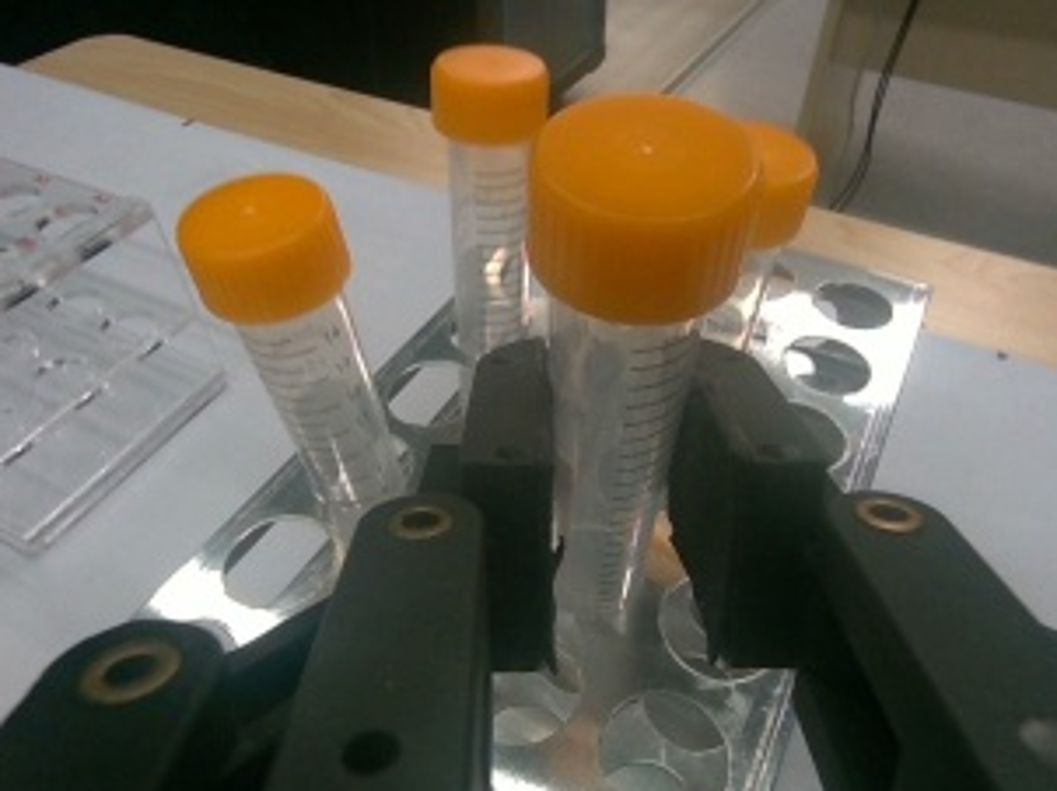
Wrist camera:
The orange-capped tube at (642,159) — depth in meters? 0.059
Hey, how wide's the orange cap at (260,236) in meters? 0.020
